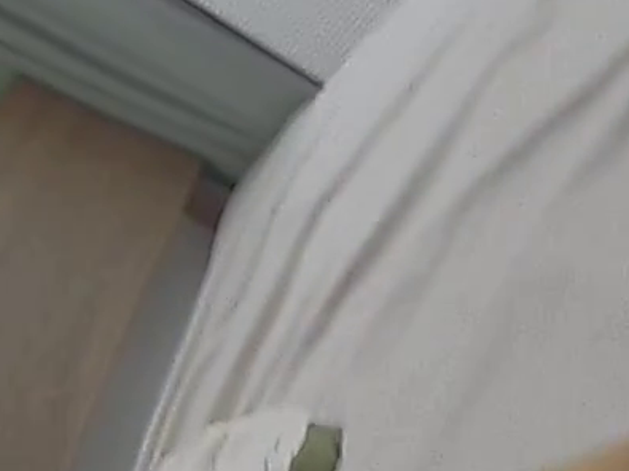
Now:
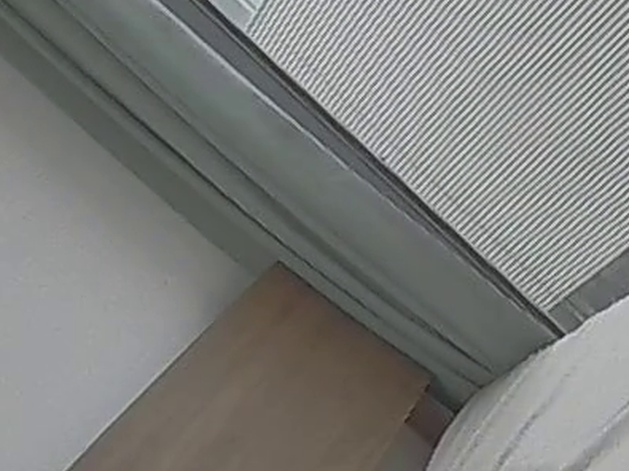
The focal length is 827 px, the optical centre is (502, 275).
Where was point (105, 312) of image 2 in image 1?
out of view
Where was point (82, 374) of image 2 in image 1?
out of view
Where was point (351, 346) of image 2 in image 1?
[112, 143]
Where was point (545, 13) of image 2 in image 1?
out of view
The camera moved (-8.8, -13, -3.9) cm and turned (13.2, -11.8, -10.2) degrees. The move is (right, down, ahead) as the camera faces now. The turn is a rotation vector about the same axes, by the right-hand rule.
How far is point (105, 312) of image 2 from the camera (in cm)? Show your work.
In image 1: out of view, so can't triangulate
Depth by eye ≈ 137.5 cm
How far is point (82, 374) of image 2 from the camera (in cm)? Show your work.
In image 1: out of view, so can't triangulate
Depth by eye ≈ 127.8 cm
